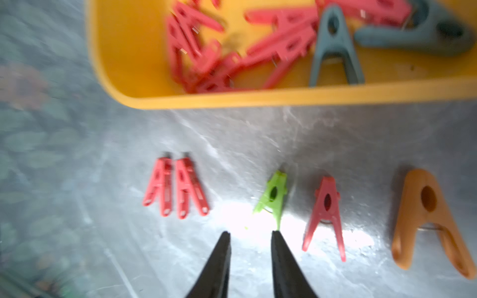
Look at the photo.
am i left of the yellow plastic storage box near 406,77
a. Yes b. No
a. Yes
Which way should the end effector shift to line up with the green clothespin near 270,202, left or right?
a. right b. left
a. right
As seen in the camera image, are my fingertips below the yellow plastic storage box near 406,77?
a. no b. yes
b. yes
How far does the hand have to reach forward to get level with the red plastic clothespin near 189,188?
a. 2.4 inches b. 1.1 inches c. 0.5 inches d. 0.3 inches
a. 2.4 inches
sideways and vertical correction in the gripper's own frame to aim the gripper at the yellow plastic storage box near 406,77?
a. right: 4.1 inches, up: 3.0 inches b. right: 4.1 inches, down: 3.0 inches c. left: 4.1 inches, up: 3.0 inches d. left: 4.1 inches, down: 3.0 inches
a. right: 4.1 inches, up: 3.0 inches
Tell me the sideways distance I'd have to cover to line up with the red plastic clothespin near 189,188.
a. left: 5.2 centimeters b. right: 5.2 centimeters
a. left: 5.2 centimeters
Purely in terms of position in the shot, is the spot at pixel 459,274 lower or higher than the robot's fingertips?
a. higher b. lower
b. lower
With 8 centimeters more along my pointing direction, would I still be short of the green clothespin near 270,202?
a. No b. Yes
a. No
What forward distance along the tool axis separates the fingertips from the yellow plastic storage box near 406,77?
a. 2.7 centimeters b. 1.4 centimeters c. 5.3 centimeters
c. 5.3 centimeters
